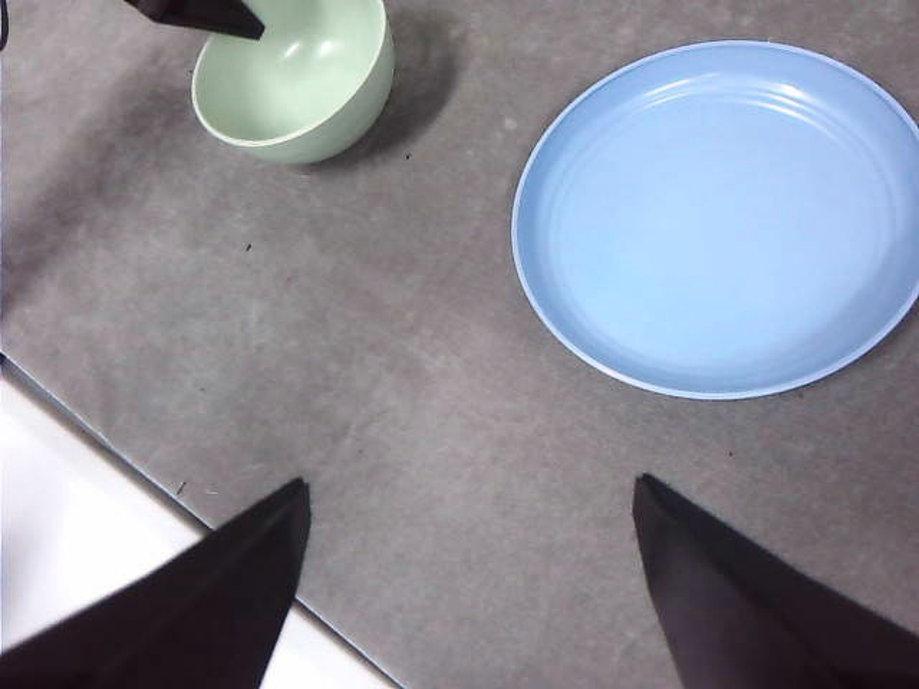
To get the tool pointing straight at the green bowl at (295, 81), which way do I go and by how much? In mm, please.
left 121; up 78

Distance from the end of the fingers to the blue plate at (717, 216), please. In mm, please.
275

tcp to the green bowl along the approach axis, how far
In mm, please.
378

